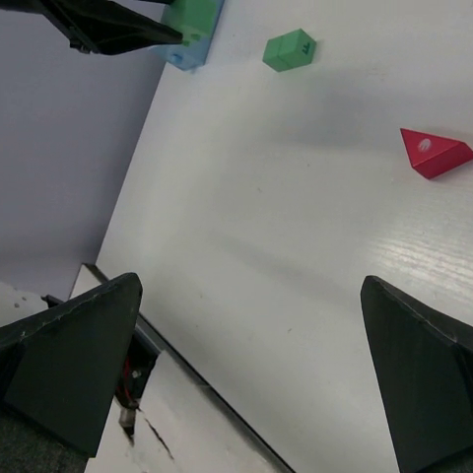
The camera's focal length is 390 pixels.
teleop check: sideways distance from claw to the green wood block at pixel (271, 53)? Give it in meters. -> 0.012 to the right
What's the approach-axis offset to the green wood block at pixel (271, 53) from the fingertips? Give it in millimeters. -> 401
